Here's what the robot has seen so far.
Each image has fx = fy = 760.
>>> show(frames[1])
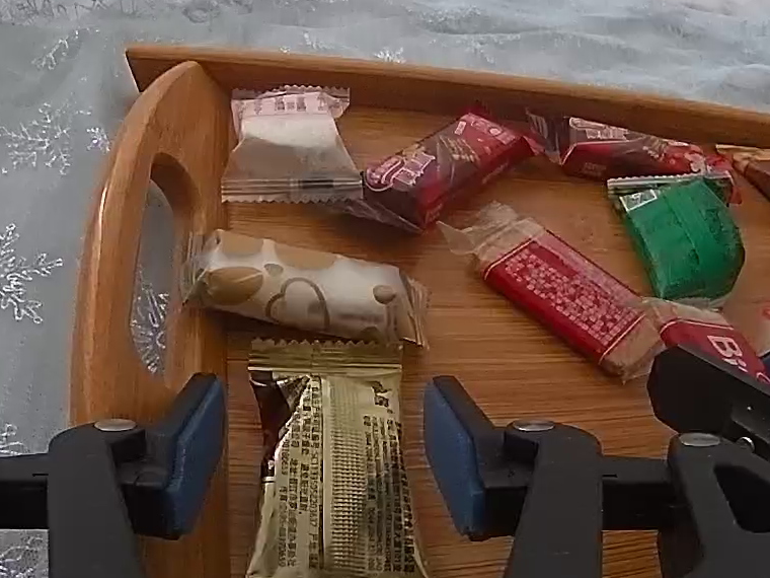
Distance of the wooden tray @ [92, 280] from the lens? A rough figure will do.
17 cm
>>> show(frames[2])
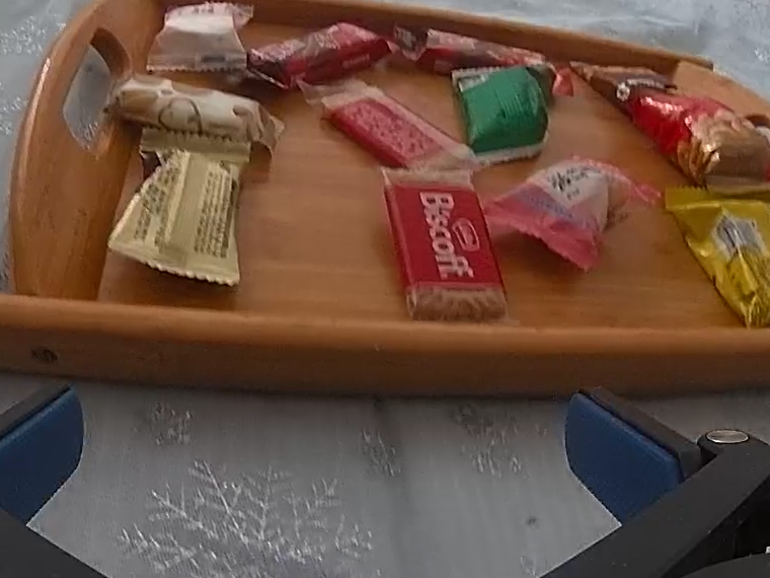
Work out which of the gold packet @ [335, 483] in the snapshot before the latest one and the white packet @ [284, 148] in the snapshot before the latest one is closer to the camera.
The gold packet
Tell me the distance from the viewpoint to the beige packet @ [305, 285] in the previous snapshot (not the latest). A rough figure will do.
20 cm
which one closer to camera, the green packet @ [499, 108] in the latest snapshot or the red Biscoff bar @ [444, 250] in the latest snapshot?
The red Biscoff bar
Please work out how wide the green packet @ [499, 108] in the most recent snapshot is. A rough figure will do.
4 cm
